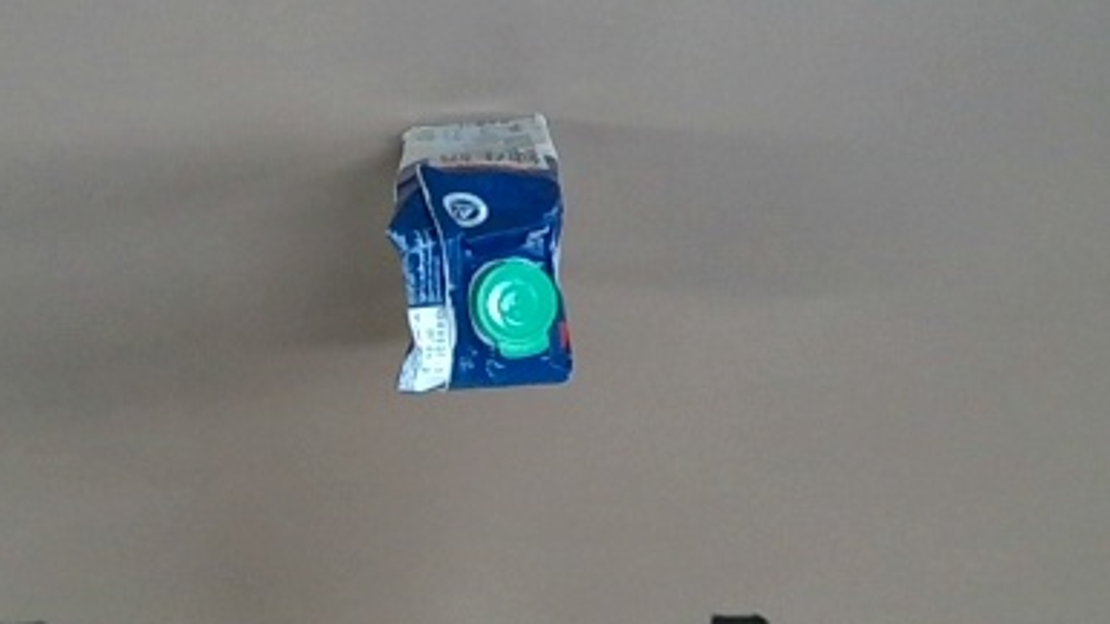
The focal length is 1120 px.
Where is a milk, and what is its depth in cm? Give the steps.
Location: (481, 294)
Edge pixels: (402, 259), (560, 249)
Apparent size = sqrt((560 - 402)^2 + (259 - 249)^2) = 158 px
True size ≈ 5.9 cm
Depth = focal length * true size / apparent size = 1120 * 5.9 / 158 = 41.8 cm
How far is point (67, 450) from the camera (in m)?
0.64
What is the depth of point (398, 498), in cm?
64.7
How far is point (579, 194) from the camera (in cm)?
60.1
